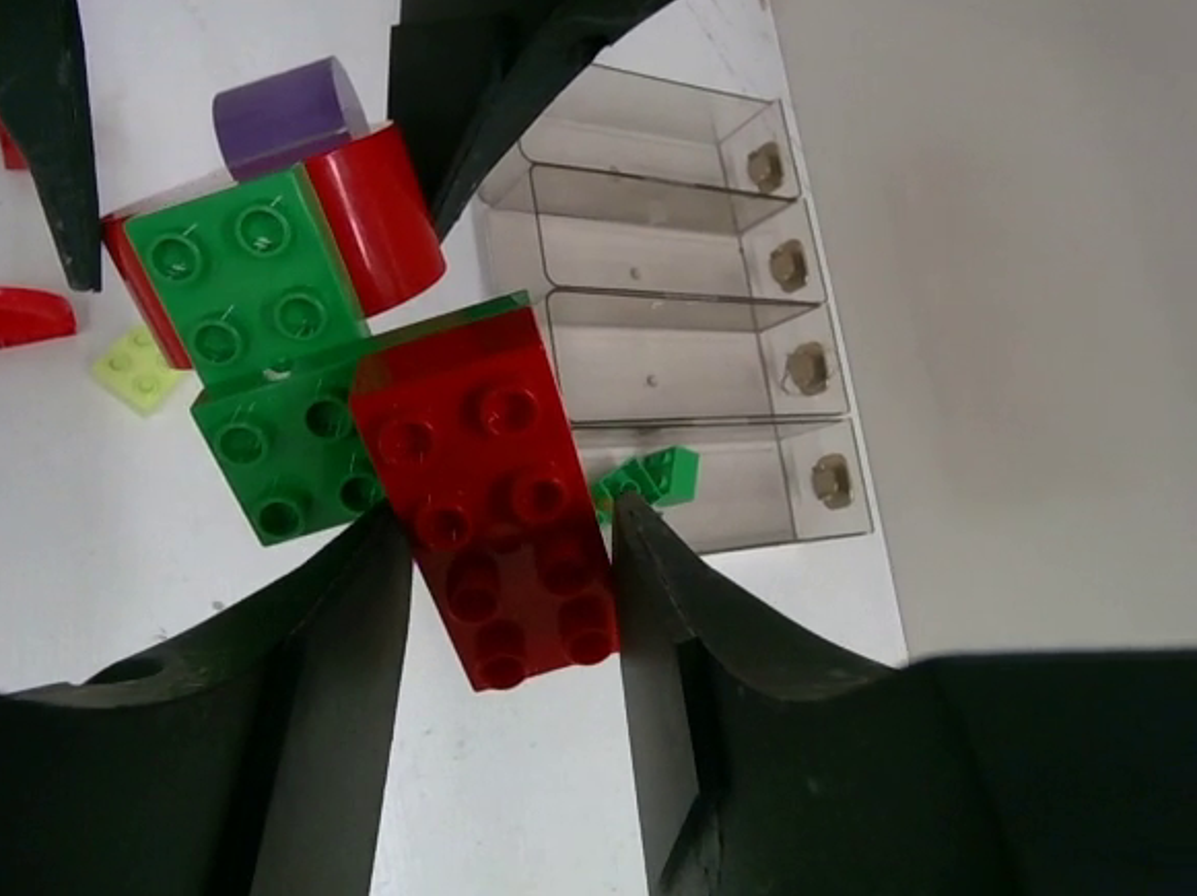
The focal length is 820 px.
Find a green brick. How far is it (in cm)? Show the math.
Pixel: (242, 260)
Endpoints: (213, 194), (285, 370)
Span in the image = sqrt((285 - 213)**2 + (370 - 194)**2) = 190 px
Real span ~ 3.2 cm
Depth = focal length * real span / span in the image = 820 * 3.2 / 190 = 13.8 cm
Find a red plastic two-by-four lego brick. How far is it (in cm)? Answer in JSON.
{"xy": [458, 408], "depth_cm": 12.8}
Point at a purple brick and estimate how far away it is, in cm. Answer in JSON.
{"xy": [287, 116], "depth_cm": 20.1}
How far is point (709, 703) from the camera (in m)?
0.070
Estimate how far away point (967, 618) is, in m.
0.575
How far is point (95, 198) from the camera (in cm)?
14.4
